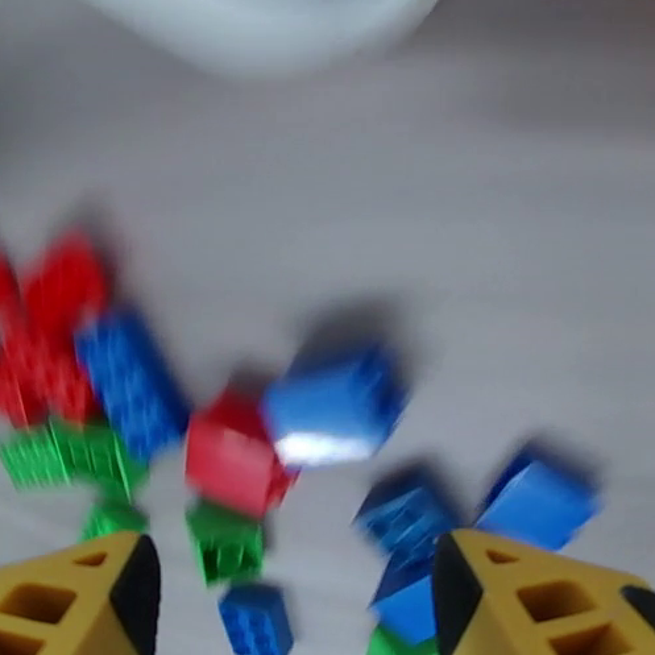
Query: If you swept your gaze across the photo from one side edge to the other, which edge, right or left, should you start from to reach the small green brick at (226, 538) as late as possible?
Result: Right
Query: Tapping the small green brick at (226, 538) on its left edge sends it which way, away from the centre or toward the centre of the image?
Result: Toward the centre
